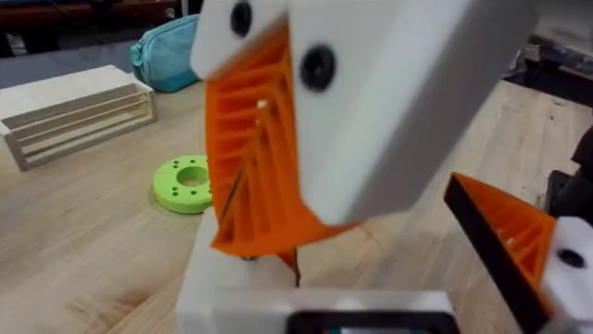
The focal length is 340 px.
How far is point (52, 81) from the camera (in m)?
0.467
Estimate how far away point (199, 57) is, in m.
0.139
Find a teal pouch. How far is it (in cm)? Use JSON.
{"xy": [161, 51], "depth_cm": 56.1}
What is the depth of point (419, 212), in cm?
42.2
